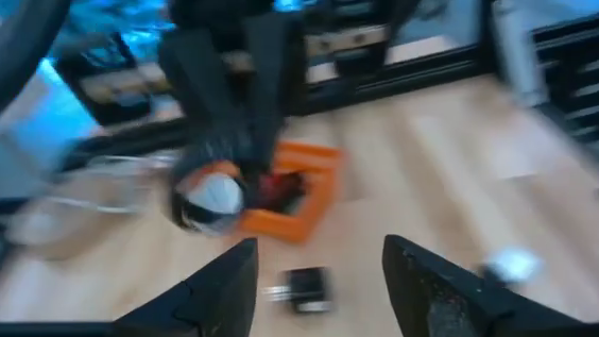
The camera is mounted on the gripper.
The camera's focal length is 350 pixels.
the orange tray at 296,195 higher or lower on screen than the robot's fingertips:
higher
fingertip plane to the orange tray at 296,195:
28.4 cm
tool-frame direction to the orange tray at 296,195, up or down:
down
